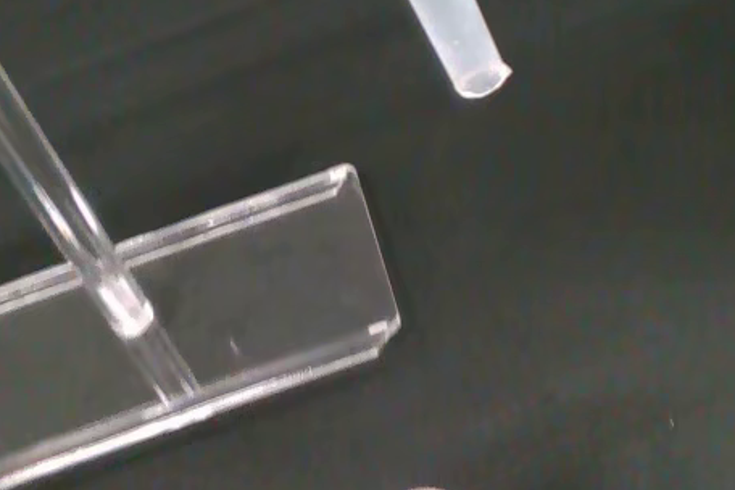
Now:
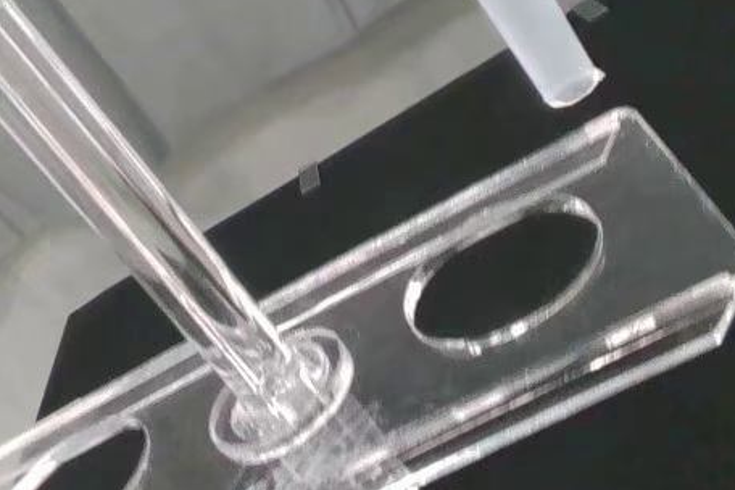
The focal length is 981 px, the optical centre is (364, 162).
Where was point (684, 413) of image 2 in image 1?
[278, 95]
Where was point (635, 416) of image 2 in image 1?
[242, 96]
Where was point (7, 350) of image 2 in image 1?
out of view
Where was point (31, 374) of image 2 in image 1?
out of view
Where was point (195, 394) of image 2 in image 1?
out of view
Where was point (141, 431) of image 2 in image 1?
out of view
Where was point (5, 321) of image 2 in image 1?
out of view
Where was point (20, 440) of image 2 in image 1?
out of view
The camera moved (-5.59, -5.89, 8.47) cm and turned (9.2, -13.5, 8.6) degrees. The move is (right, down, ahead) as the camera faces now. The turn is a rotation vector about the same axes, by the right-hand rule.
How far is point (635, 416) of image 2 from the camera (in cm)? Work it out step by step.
Same point in image 1: (242, 96)
Lens distortion: small
With the camera's turn undone = (242, 96) rotated by (-9.2, 13.5, -8.6) degrees = (477, 256)
Parallax in y = 256 − 416 = -160 px
Pixels from centre = 256 − 162 = 94 px
Depth = (focal length × move down − pixels from centre × move ahead) ÷ parallax = (981 × (-5.89) − 94 × 8.47) ÷ (-160) = (-5778.09 − 796.18) ÷ (-160) = -6574.27 ÷ (-160) = 41.1 cm
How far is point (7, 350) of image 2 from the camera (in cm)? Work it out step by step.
Same point in image 1: out of view, so can't triangulate
Depth by eye ≈ 118.1 cm
